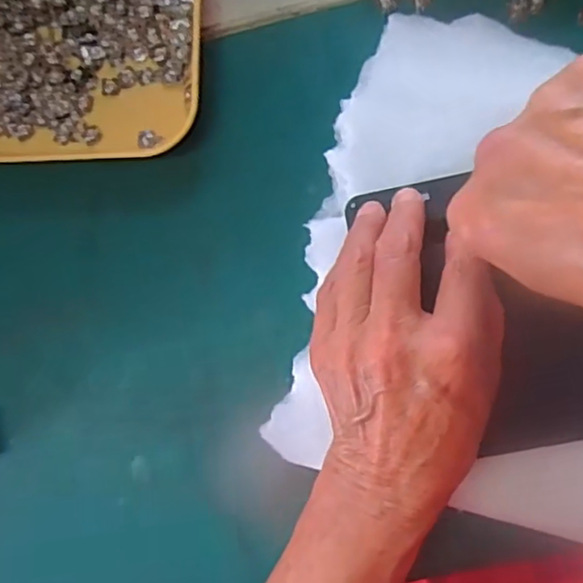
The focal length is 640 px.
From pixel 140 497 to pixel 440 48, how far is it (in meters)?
0.280

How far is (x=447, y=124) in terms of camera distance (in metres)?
0.318

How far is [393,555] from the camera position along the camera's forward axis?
262 mm

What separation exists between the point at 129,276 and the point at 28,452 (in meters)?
0.110

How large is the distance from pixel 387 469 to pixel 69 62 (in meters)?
0.280

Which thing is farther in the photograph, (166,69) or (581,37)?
(166,69)

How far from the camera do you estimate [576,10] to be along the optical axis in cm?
31.3

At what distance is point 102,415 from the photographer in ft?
1.182

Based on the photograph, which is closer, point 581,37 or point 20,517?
point 581,37

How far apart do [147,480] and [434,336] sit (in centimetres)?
18.5

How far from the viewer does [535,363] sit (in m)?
0.298

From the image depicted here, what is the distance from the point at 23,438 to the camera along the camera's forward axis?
369 mm

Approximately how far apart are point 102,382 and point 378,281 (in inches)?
6.99

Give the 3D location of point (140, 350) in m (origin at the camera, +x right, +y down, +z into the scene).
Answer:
(-0.080, 0.032, 0.359)

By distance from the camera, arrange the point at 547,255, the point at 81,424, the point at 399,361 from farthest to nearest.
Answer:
the point at 81,424 > the point at 399,361 > the point at 547,255

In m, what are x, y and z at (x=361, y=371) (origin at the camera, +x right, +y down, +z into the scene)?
(0.029, 0.032, 0.256)

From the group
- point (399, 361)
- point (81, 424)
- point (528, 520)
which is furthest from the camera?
point (81, 424)

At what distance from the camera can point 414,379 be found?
0.803ft

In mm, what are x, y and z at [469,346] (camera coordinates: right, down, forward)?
(70, 22, 242)

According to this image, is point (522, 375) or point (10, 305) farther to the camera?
point (10, 305)

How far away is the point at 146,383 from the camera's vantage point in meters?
0.356

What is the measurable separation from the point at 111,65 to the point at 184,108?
5.2 centimetres

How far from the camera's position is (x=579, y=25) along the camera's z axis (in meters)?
0.312
